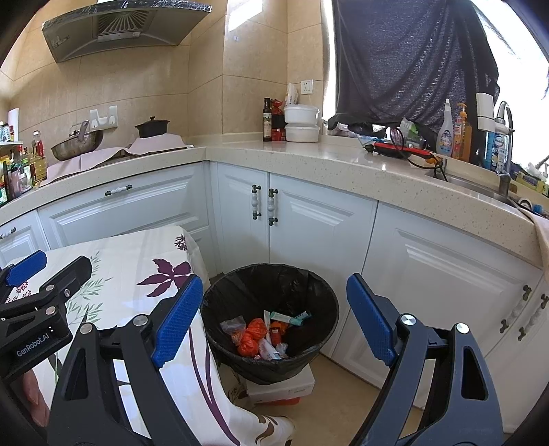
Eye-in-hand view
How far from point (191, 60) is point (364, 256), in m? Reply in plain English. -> As the crow flies, point (364, 256) to point (191, 60) is 1.489 m.
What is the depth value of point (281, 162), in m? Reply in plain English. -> Looking through the camera, point (281, 162) is about 0.541 m away.
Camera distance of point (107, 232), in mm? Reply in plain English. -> The estimated depth of point (107, 232) from the camera is 652 mm.
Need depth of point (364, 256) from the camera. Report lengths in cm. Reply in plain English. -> In this image, the depth of point (364, 256) is roughly 46.9 cm.
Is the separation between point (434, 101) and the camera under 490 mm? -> No
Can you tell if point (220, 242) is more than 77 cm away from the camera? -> Yes
